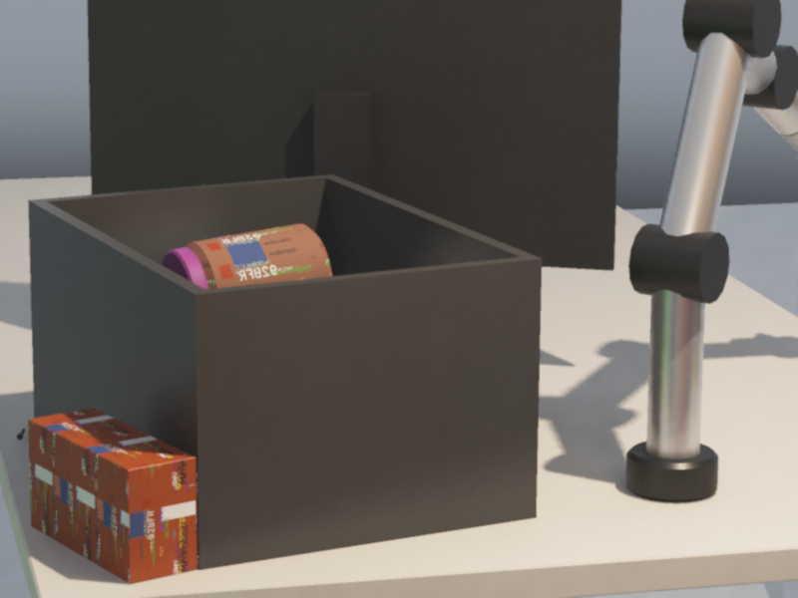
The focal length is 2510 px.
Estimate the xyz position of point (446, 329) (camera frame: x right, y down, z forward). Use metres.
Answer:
(0.038, 0.024, 1.995)

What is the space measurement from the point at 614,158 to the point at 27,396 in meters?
0.613

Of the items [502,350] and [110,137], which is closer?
[502,350]

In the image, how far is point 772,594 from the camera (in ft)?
13.346

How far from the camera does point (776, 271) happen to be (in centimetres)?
636.2

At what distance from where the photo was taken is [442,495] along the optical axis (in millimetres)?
2027

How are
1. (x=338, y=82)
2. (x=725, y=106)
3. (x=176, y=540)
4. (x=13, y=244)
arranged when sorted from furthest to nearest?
(x=13, y=244), (x=338, y=82), (x=725, y=106), (x=176, y=540)

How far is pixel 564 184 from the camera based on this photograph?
8.035 feet

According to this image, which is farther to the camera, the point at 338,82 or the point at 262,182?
the point at 338,82

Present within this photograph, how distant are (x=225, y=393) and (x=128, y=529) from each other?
12.8 centimetres

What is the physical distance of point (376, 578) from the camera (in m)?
1.931

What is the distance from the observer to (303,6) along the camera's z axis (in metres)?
2.466

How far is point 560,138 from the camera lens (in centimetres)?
243.9

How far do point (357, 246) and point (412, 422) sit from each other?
0.342 meters

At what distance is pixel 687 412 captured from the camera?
2.110 meters

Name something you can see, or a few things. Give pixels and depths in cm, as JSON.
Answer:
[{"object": "box", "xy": [114, 494], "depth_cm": 191.2}]

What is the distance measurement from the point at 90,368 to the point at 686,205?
52.2 cm

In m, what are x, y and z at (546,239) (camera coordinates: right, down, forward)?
(0.145, -0.058, 2.466)
